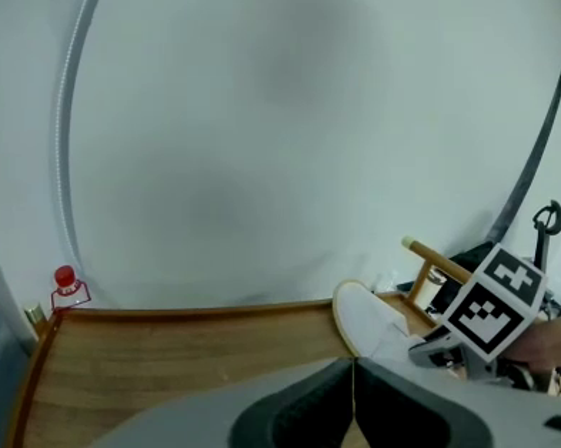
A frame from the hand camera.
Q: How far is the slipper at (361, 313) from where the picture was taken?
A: The depth is 32.7 centimetres.
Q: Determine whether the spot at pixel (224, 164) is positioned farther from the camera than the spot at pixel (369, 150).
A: no
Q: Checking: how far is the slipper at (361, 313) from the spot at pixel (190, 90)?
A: Around 46.3 centimetres.
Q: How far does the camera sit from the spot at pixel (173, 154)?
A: Somewhere near 36.0 centimetres.
